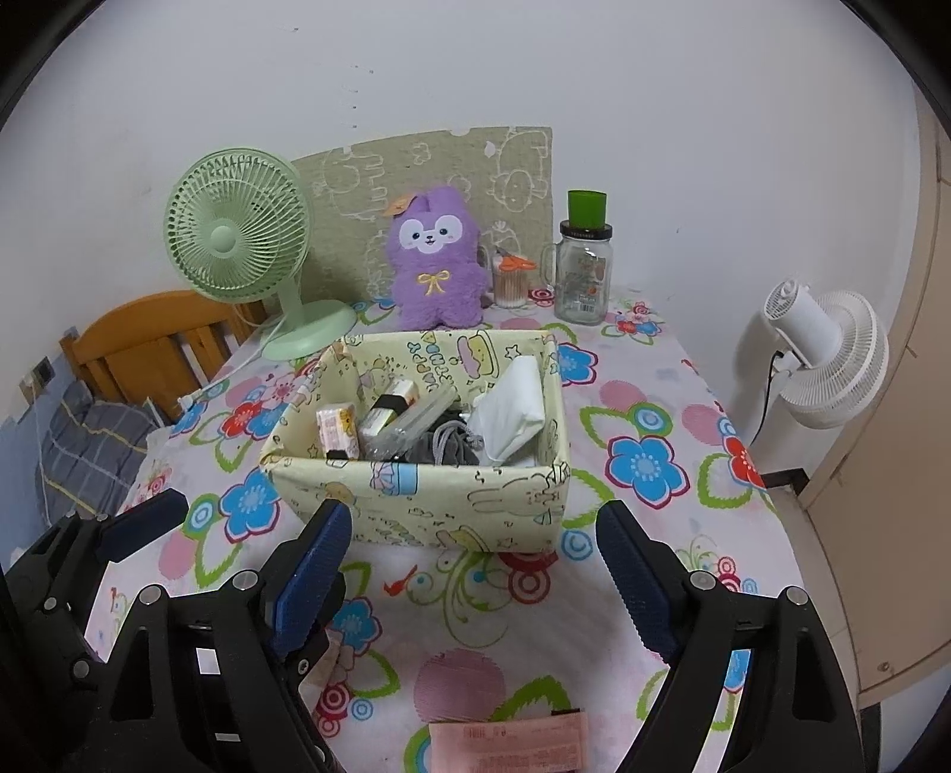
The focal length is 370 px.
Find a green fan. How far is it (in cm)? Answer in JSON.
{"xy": [238, 238], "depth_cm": 33.1}
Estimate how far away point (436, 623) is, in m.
0.213
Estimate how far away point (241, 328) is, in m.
0.607
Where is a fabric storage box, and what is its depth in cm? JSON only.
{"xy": [416, 506], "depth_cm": 20.8}
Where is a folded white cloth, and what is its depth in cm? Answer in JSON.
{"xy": [512, 411], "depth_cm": 25.1}
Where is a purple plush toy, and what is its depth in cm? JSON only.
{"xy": [437, 262], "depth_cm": 46.2}
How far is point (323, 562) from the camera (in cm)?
8.7
